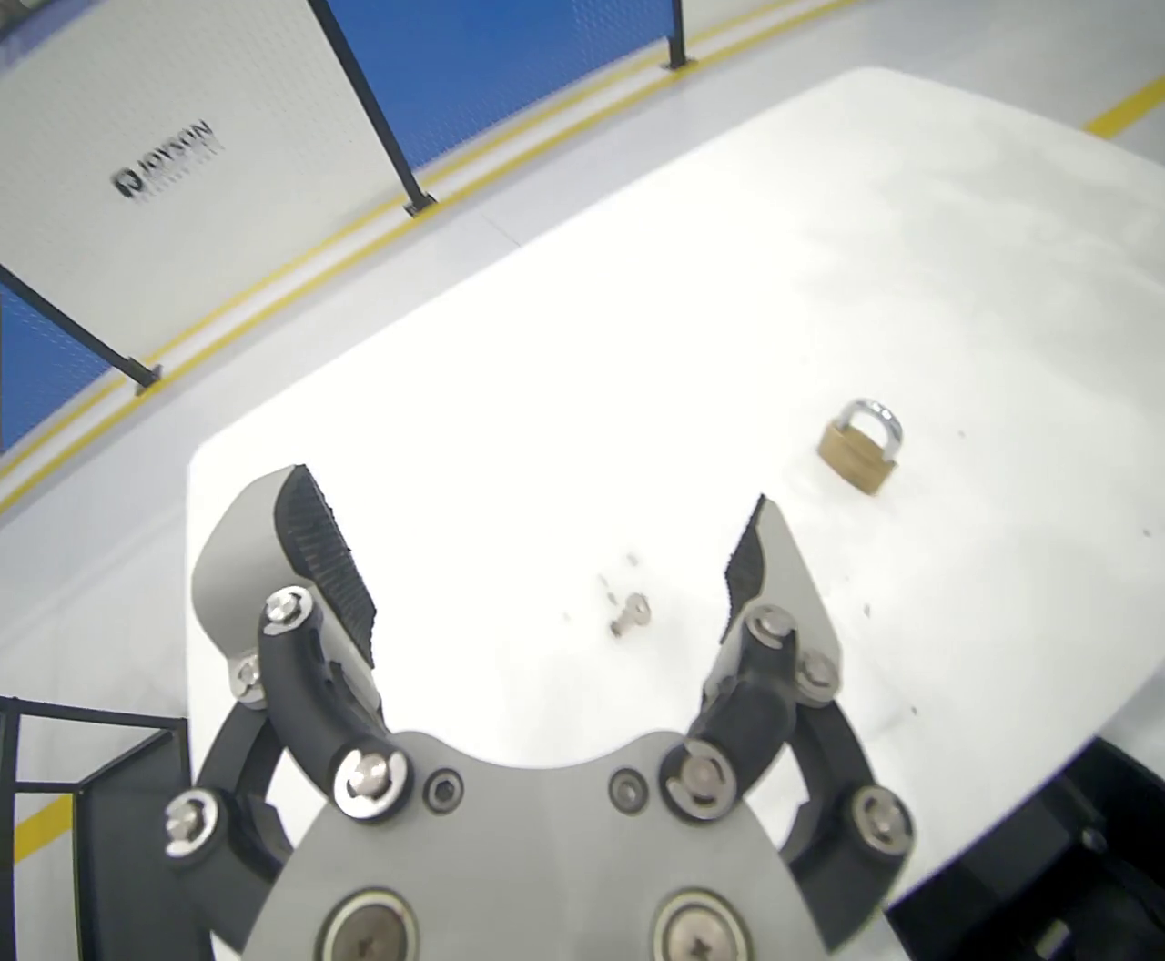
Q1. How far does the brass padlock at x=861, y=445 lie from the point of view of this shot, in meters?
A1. 0.255 meters

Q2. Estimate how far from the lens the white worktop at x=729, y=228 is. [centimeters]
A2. 42.1 centimeters

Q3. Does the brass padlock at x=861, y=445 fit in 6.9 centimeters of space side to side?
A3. Yes

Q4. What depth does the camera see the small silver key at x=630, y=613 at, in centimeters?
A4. 27.2 centimeters

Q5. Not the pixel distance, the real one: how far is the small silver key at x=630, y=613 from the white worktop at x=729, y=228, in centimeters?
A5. 38.7 centimeters

